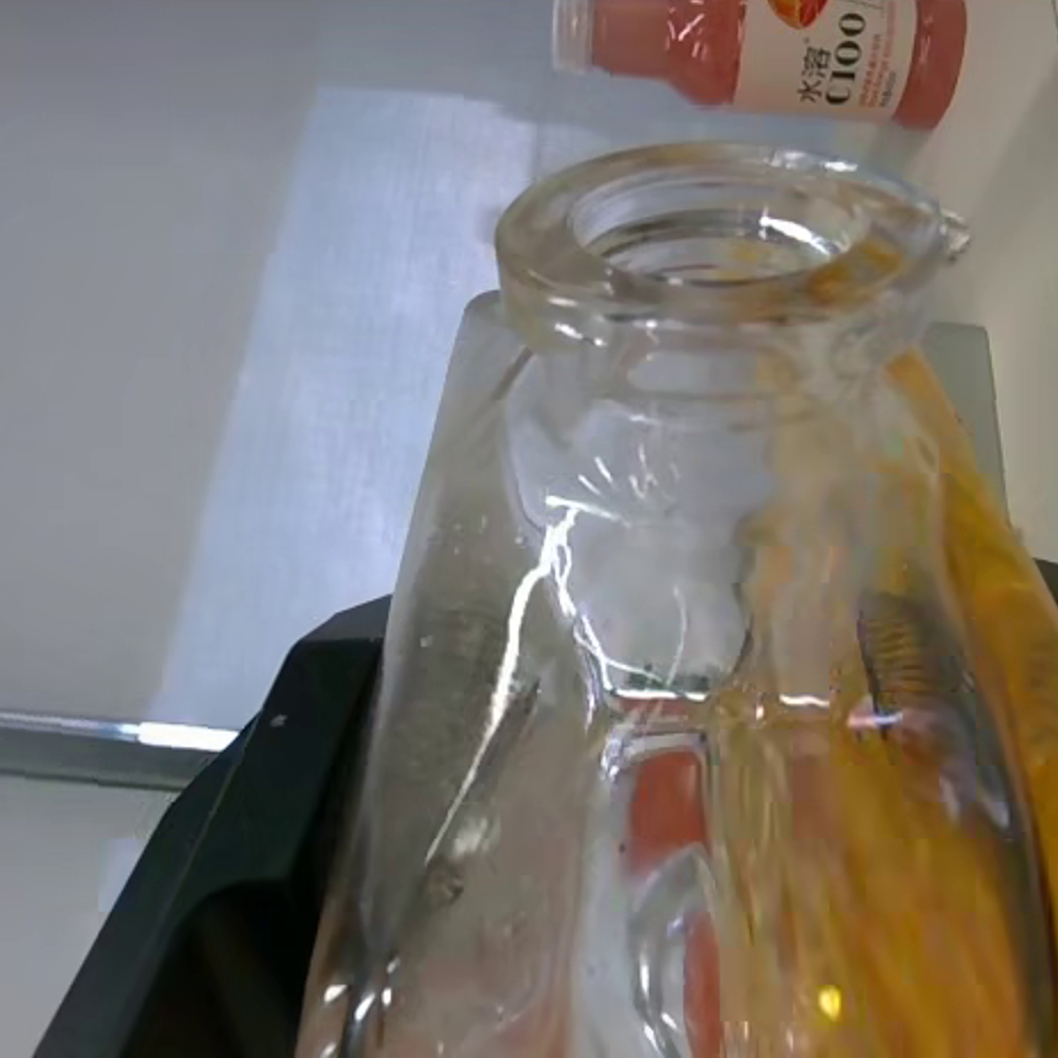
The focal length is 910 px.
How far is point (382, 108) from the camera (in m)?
0.644
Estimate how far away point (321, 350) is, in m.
0.593
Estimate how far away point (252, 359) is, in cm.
57.6
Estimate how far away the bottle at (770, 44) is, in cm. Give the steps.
Actual size ≈ 19.8 cm
Endpoints: (553, 24), (961, 63)
Apparent size = √((961 - 553)² + (63 - 24)²) = 410 px
Depth = focal length · actual size / apparent size = 910 · 19.8 / 410 = 43.9 cm
